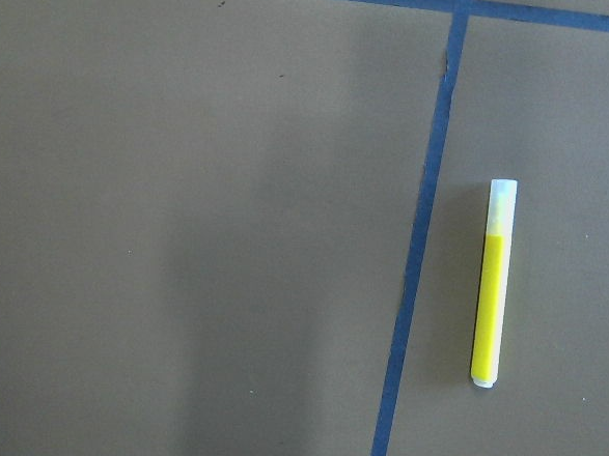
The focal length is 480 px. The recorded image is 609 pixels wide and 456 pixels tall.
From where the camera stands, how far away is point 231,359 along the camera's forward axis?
1.097 feet

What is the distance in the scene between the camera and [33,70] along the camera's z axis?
1.135 feet

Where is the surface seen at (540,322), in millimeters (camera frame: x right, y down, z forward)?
(153, 62, 311)

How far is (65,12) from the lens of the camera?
34.2 centimetres

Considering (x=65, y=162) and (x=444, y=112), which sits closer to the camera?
(x=444, y=112)

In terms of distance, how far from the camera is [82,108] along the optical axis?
342 millimetres

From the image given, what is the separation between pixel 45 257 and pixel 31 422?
0.405ft

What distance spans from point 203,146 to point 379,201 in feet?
0.415

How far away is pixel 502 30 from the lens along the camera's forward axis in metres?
0.310

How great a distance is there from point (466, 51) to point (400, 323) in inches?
7.23

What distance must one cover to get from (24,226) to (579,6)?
406 mm

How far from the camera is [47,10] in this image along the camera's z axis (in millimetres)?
344

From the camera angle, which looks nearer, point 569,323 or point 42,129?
point 569,323

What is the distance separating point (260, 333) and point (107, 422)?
0.132 metres

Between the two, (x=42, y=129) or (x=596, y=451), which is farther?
(x=42, y=129)

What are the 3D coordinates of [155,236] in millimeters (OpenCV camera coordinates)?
(-106, 6, 339)

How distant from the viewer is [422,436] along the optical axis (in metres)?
0.321

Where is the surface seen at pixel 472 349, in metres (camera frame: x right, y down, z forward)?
(0.111, 0.080, 0.316)

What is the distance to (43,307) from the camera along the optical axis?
0.349m

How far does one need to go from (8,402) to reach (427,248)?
326 millimetres

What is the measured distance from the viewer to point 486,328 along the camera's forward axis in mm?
308
